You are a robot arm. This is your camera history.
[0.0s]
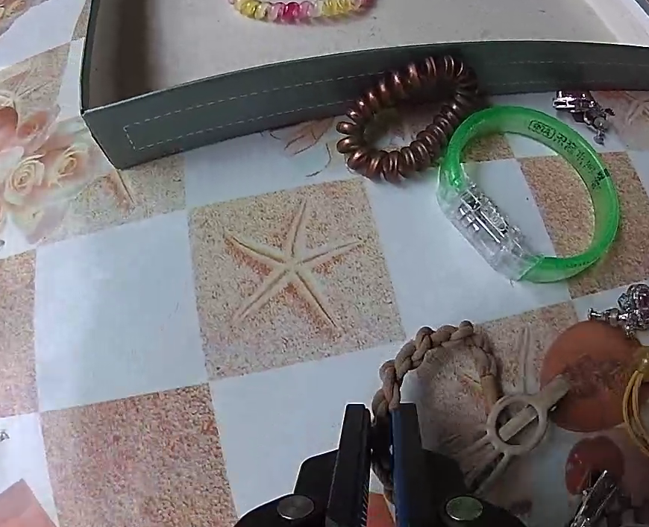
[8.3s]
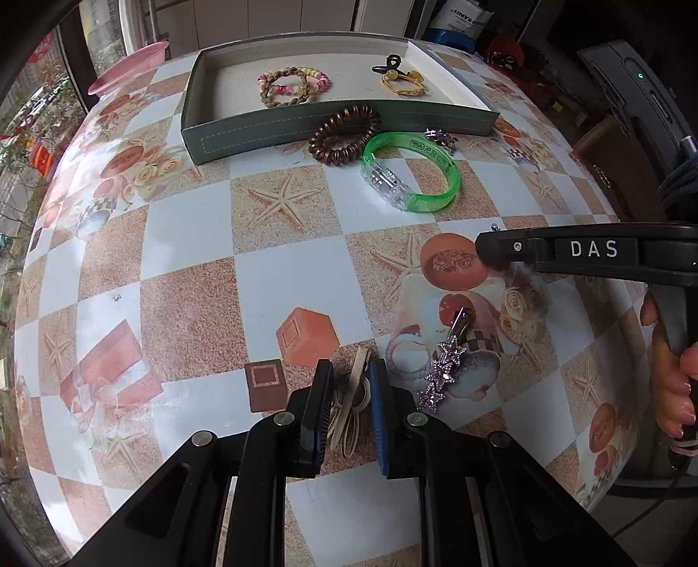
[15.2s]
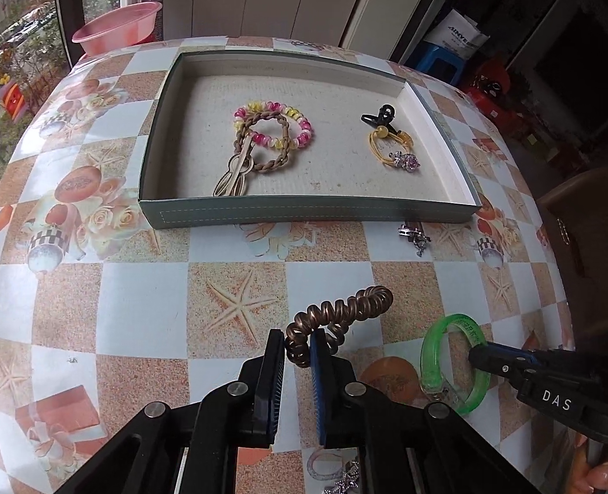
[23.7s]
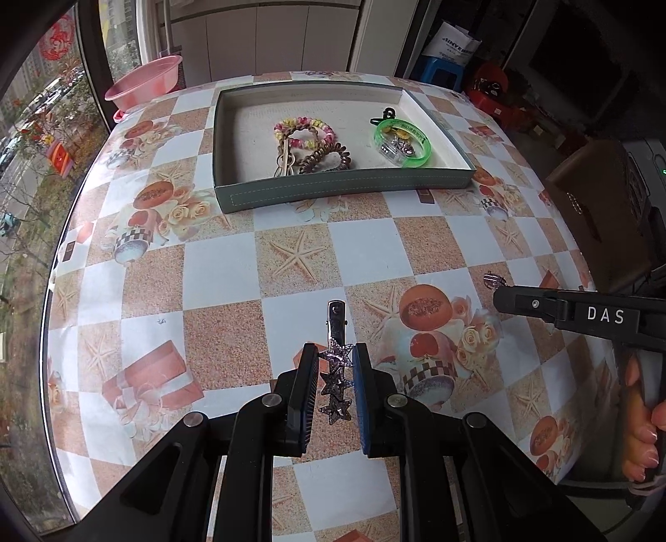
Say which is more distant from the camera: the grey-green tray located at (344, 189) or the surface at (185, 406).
grey-green tray located at (344, 189)
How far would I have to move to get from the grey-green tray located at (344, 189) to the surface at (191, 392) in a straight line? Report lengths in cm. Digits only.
22.2
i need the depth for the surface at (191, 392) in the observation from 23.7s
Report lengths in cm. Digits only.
15.7
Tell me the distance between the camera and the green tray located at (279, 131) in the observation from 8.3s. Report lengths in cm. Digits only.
16.5
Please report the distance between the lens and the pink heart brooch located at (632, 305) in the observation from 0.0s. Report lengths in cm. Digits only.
14.8
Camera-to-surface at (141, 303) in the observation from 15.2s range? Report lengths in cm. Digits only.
14.9
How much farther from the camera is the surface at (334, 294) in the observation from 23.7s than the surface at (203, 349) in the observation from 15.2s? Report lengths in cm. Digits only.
5.7
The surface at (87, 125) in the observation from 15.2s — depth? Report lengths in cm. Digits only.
19.6
